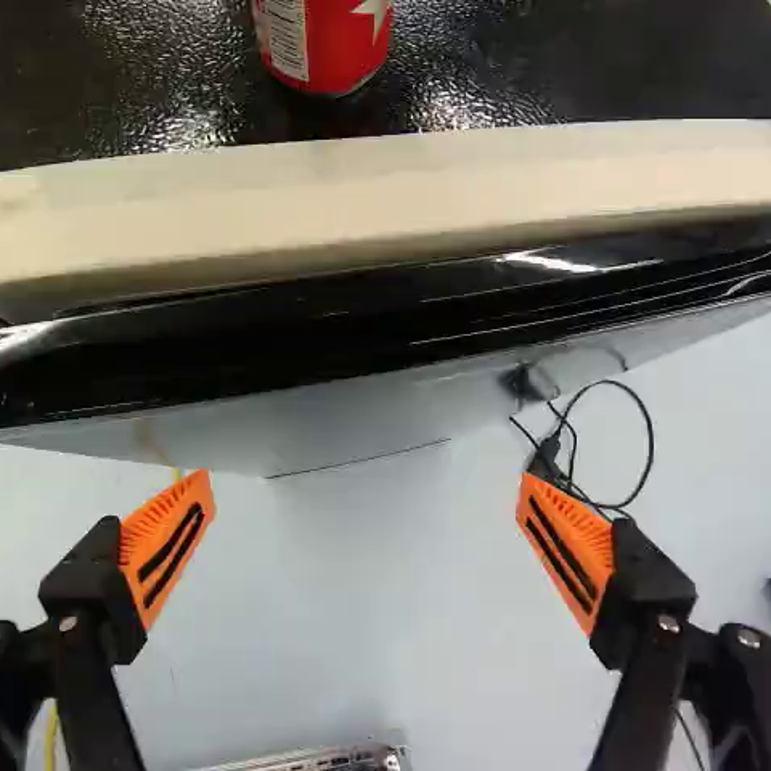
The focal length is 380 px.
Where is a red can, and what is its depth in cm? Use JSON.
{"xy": [325, 40], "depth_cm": 14.7}
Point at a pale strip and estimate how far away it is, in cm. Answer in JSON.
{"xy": [365, 203], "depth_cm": 16.1}
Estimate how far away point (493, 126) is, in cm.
17.9
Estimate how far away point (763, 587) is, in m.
0.964
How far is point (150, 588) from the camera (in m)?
0.128
